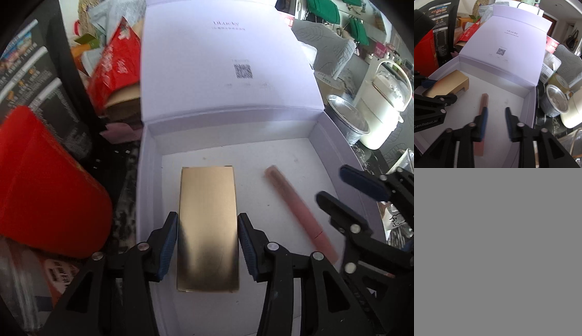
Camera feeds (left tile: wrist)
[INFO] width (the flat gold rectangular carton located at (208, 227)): 3.7 centimeters.
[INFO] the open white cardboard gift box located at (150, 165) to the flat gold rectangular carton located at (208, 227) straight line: 7.8 centimeters.
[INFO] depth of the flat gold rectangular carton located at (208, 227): 9.6 centimeters.
